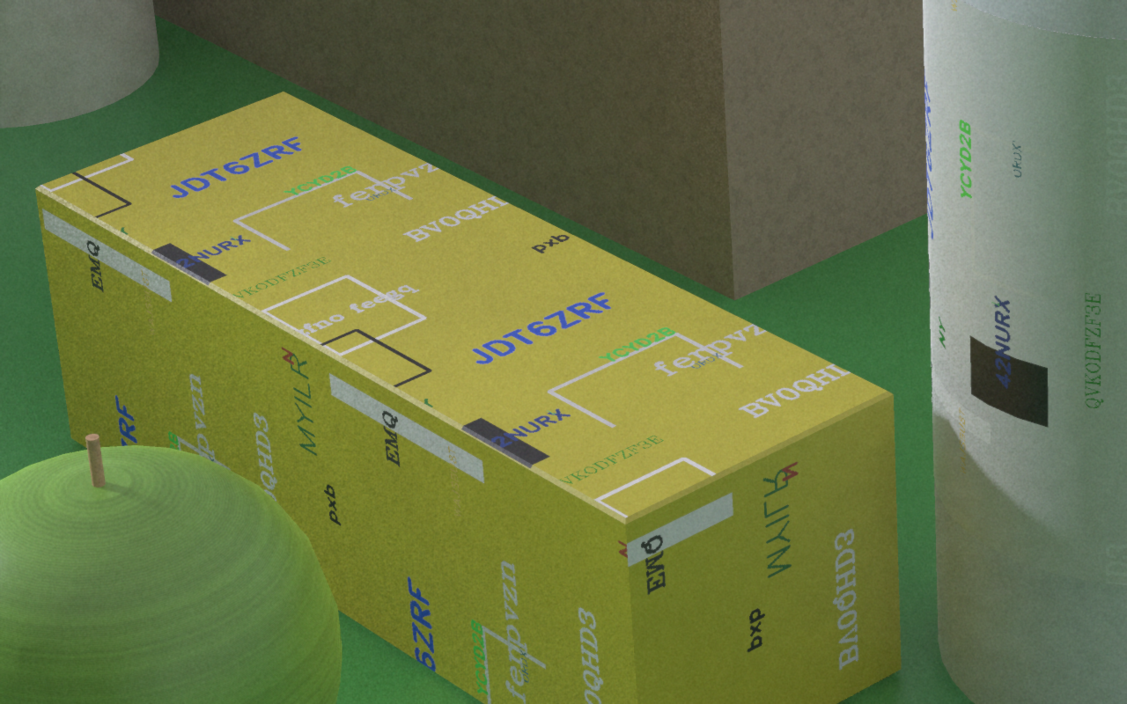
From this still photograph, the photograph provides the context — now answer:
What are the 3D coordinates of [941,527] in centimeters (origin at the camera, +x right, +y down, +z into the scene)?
(7.6, 3.5, 79.3)

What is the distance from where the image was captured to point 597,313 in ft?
2.665

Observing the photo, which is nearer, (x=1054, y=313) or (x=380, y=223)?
(x=1054, y=313)

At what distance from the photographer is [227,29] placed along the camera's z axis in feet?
3.614

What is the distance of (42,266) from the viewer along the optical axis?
0.995 meters

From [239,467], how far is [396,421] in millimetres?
71

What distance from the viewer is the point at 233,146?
895mm

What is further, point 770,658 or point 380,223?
point 380,223

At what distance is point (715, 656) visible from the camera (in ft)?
2.522

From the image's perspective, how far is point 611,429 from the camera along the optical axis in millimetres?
769

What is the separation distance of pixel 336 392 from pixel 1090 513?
0.523 feet

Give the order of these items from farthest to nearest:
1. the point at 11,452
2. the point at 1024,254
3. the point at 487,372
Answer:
1. the point at 11,452
2. the point at 487,372
3. the point at 1024,254

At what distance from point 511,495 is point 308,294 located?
3.33 inches

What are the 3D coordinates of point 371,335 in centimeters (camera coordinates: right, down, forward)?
(-4.0, -0.3, 81.0)

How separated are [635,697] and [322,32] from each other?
34.9 cm

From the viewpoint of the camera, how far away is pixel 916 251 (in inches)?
38.24

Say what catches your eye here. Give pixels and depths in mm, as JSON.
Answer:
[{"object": "box", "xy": [482, 419], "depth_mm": 776}]

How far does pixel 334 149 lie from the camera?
0.890 meters
